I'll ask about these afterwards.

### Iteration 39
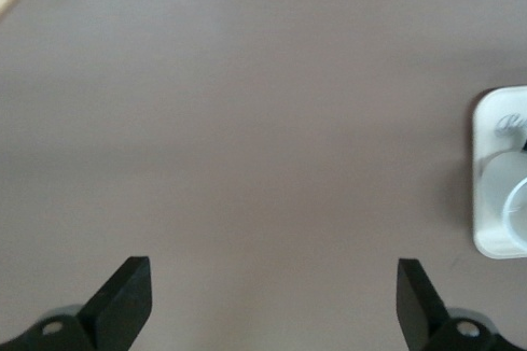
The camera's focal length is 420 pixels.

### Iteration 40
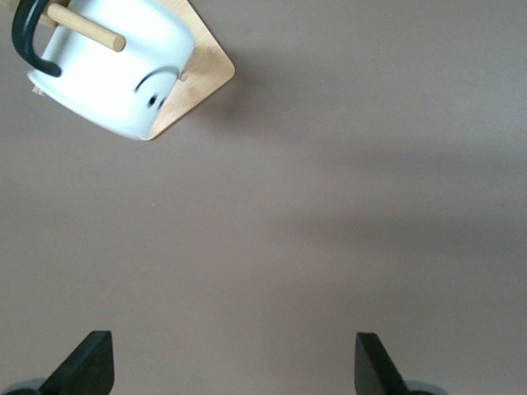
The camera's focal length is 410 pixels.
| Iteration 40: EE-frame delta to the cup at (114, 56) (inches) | 3.2 to the left, 5.6 up, 4.1 forward |
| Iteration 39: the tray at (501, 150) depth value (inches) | 20.0 |
